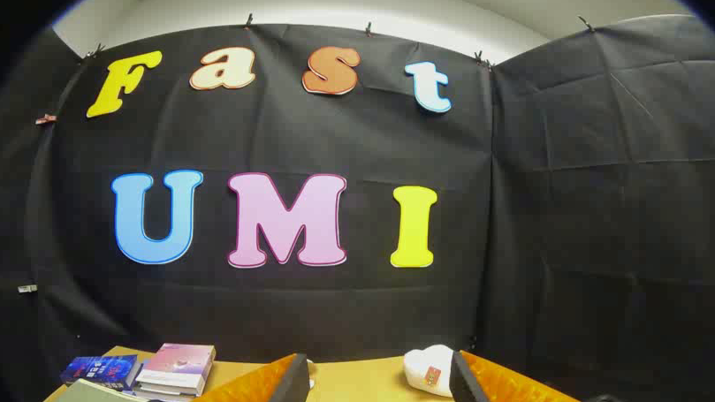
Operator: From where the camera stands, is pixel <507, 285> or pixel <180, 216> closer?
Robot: Pixel <180, 216>
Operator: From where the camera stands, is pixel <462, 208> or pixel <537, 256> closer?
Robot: Pixel <537, 256>
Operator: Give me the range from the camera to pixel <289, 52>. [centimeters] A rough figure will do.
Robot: 92 cm
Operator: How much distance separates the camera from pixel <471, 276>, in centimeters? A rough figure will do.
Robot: 97 cm
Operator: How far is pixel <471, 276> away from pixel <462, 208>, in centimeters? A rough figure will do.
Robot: 29 cm
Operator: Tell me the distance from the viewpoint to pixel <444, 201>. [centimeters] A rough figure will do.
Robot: 98 cm
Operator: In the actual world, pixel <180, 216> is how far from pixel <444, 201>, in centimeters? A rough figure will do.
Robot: 87 cm
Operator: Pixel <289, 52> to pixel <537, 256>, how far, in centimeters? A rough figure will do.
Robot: 120 cm
